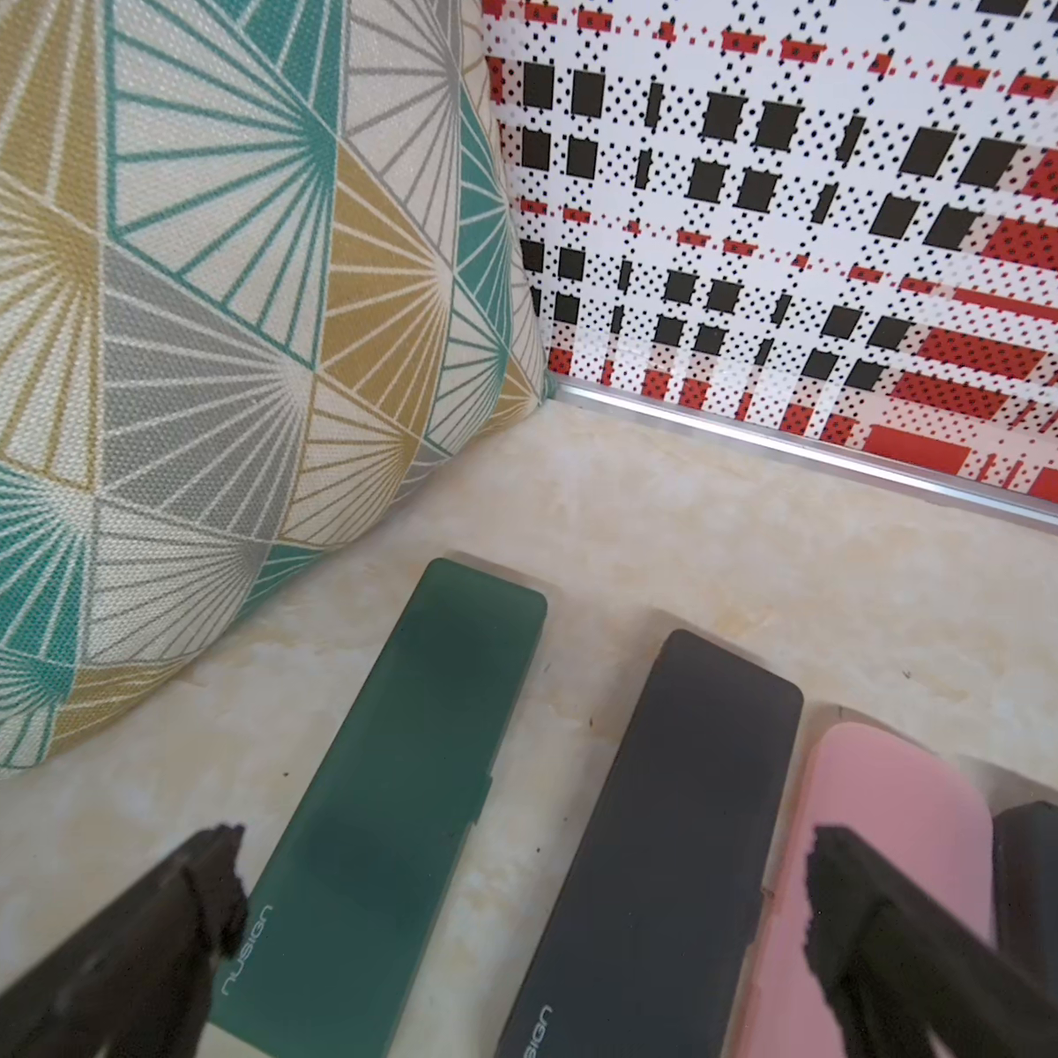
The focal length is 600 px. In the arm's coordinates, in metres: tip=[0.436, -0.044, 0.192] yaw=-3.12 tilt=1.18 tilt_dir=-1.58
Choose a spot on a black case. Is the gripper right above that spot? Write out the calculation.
Black case: pixel (669, 850)
Spot straight below the gripper: (487, 982)
Offset right in the picture ≈ 0.072 m
Offset up in the picture ≈ 0.038 m
Picture right, in the arm's axes = (cos(yaw), sin(yaw)) = (cos(-3.12), sin(-3.12)) = (-1.000, -0.022)
Picture up, in the arm's axes = (-sin(yaw), cos(yaw)) = (0.022, -1.000)
Move = offset right × picture right + offset up × picture up = 0.072 × (-1.000, -0.022) + 0.038 × (0.022, -1.000) = (-0.071, -0.040) m
New position = tip + move = (0.436, -0.044) + (-0.071, -0.040) = (0.365, -0.084) m
Distance to move = √((-0.071)² + (-0.040)²) = 0.081 m
Lined up (within 0.02 m)? 0.081 ≥ 0.02, so no
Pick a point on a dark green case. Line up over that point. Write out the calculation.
Dark green case: pixel (394, 807)
Spot straight below the gripper: (487, 982)
Offset right in the picture ≈ -0.041 m
Offset up in the picture ≈ 0.054 m
Picture right, in the arm's axes = (cos(yaw), sin(yaw)) = (cos(-3.12), sin(-3.12)) = (-1.000, -0.022)
Picture up, in the arm's axes = (-sin(yaw), cos(yaw)) = (0.022, -1.000)
Move = offset right × picture right + offset up × picture up = -0.041 × (-1.000, -0.022) + 0.054 × (0.022, -1.000) = (0.042, -0.053) m
New position = tip + move = (0.436, -0.044) + (0.042, -0.053) = (0.478, -0.097) m
Distance to move = √(0.042² + (-0.053)²) = 0.068 m
Lined up already (within 0.02 m)? 0.068 ≥ 0.02, so no
